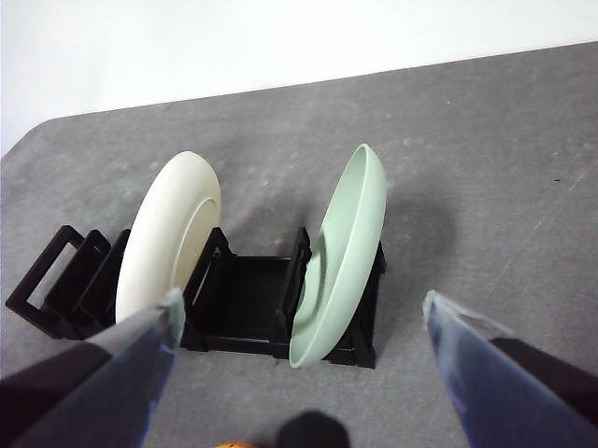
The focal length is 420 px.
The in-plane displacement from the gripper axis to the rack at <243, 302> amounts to 0.070 m to the left and 0.184 m down.
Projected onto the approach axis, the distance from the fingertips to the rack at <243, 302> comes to 0.296 m.
